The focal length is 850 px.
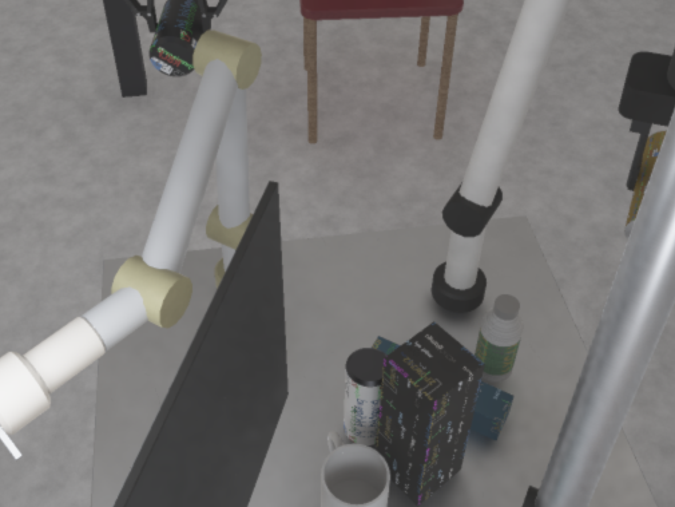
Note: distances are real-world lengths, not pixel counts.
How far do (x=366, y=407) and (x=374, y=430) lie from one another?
52mm

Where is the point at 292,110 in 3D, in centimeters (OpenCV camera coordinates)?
(-14.4, -45.3, 267.5)

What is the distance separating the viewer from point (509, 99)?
93.0 centimetres

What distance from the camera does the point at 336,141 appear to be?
257.4 centimetres

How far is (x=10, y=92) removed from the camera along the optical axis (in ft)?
8.934

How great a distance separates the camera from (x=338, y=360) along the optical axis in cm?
114.0

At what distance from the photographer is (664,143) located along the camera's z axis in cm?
57.8

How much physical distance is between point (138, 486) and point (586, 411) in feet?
1.285

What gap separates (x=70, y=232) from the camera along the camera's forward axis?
2300 millimetres

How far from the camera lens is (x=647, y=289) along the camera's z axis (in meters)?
0.635

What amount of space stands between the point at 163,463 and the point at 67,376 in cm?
25.2

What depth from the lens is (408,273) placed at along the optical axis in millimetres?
1246

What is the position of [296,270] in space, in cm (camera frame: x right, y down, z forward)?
(-6.1, 2.5, 124.6)

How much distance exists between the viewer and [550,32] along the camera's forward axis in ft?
2.823

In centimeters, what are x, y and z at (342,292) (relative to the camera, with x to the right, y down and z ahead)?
(0.7, 5.4, 122.0)
